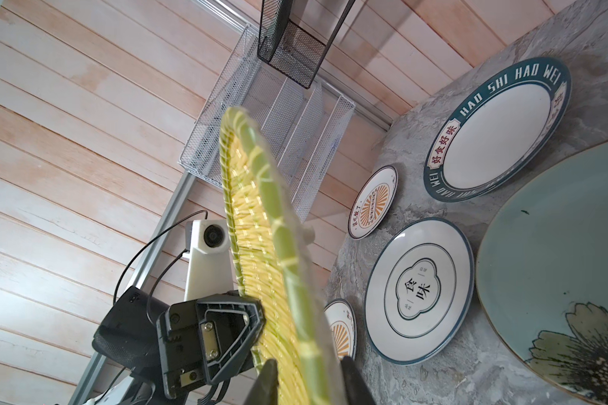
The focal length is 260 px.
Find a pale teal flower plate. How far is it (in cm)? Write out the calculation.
Pixel: (584, 263)
Edges: (584, 151), (584, 398)
Size in pixels = 398 - 151 = 247 px
Physical size: about 19.4 cm
Depth = focal length * physical size / size in pixels = 260 * 19.4 / 247 = 20.4 cm
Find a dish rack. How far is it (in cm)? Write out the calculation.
Pixel: (303, 126)
Edges: (210, 95), (334, 154)
Size in pixels = sqrt((334 - 210)^2 + (154 - 95)^2) = 137 px
Physical size: about 30.5 cm
Depth = focal length * physical size / size in pixels = 260 * 30.5 / 137 = 57.9 cm
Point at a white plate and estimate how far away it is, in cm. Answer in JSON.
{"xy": [421, 280], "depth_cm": 37.4}
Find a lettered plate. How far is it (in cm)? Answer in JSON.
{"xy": [500, 126], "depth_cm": 35.8}
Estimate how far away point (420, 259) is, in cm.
39.2
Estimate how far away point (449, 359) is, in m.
0.290
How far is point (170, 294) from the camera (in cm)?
65.8
